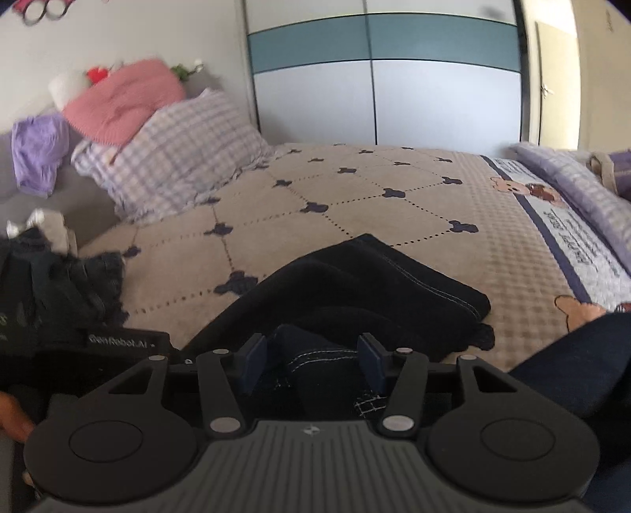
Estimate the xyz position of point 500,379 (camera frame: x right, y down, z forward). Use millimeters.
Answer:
(56, 33, 69)

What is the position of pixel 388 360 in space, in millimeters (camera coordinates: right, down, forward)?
(26, 31, 92)

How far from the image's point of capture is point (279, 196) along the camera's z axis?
27.80 inches

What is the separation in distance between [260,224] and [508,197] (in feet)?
1.990

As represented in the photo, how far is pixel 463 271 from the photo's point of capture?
378 millimetres

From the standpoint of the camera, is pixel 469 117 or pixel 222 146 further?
pixel 469 117

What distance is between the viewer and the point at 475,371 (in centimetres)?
7.7

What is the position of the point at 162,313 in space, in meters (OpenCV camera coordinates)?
(-0.202, 0.063, 0.360)

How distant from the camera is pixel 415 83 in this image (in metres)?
1.299

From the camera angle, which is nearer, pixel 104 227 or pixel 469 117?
pixel 104 227

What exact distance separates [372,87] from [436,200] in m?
1.164

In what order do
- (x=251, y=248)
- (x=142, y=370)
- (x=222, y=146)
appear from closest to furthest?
(x=142, y=370)
(x=251, y=248)
(x=222, y=146)

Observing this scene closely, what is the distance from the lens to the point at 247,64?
1.534m

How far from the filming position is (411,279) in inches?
13.74

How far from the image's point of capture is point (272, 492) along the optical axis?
0.128ft

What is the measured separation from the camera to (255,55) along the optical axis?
1.499m

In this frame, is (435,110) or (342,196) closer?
(342,196)

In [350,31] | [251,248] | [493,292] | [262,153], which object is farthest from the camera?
[350,31]

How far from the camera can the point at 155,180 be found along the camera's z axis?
70.2cm

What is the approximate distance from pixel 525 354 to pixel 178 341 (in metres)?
0.389

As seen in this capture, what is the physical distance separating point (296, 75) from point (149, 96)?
1.081 meters

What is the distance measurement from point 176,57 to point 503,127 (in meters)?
1.740

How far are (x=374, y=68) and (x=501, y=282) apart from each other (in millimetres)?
1501
